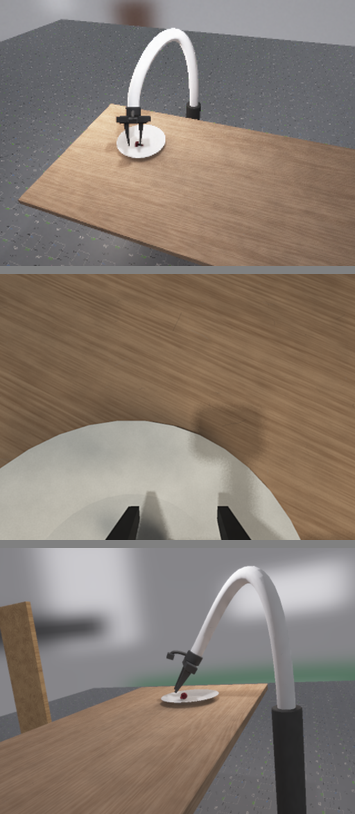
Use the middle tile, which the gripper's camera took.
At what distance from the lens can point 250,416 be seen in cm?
19.9

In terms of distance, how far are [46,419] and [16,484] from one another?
0.182ft

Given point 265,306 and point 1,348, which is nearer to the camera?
point 1,348

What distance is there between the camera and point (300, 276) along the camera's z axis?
281mm

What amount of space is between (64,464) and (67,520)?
1.56 inches

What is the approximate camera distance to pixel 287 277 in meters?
0.278

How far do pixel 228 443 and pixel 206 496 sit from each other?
5.0 centimetres

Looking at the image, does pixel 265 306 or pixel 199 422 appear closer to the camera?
pixel 199 422

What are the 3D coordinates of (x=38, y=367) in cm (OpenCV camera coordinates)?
(-12.9, -3.7, 19.9)

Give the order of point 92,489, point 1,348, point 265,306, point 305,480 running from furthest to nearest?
point 265,306 → point 1,348 → point 305,480 → point 92,489

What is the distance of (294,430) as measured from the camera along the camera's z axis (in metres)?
0.197

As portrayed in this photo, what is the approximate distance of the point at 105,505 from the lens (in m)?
0.157

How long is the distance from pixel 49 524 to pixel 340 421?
0.258 m

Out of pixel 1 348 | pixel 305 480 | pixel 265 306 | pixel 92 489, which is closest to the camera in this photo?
pixel 92 489

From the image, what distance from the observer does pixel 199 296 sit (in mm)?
252

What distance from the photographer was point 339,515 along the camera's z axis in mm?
172

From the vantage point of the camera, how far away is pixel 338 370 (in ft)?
0.747

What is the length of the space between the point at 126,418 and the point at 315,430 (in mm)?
173

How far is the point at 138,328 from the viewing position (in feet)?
0.743

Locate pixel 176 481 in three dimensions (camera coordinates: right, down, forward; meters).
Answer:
(-0.001, 0.057, 0.163)

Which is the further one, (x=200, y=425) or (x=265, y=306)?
(x=265, y=306)

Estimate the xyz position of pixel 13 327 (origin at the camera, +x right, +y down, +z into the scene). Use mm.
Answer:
(-164, -79, 214)

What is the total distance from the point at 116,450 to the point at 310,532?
0.161 metres
